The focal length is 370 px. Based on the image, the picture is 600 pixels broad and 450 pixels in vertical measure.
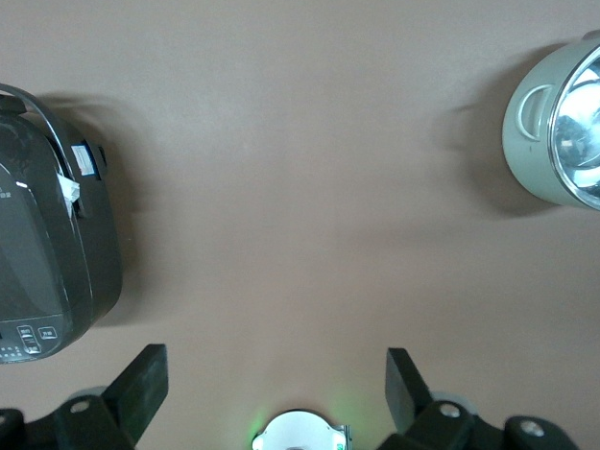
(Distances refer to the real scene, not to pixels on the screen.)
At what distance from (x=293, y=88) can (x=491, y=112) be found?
0.325 meters

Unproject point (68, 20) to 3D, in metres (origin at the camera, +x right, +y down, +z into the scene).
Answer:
(-0.362, -0.320, 0.580)

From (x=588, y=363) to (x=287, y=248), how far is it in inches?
24.16

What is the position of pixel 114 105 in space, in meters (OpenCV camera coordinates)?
(-0.303, -0.196, 0.607)

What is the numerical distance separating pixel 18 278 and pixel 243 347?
37.6 cm

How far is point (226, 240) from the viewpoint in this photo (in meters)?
0.654

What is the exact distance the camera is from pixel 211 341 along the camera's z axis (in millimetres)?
698

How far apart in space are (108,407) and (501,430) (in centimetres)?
11.5

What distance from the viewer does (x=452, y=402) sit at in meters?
0.108

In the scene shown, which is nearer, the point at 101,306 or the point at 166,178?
the point at 101,306

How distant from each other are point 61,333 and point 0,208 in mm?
182

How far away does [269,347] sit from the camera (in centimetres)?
69.9

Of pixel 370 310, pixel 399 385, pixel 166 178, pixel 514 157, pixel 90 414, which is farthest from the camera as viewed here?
pixel 370 310

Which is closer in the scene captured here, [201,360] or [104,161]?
[104,161]

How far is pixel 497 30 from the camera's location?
22.76 inches

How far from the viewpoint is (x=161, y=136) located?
24.30 inches

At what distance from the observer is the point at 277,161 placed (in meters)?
0.623

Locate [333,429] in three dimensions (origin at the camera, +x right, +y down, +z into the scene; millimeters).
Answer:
(66, 401, 722)

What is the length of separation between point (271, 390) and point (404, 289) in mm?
323

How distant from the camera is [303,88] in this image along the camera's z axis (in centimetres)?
59.8

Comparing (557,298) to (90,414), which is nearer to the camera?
(90,414)

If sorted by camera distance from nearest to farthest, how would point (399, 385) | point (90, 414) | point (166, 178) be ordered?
1. point (90, 414)
2. point (399, 385)
3. point (166, 178)

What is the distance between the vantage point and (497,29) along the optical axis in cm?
57.8
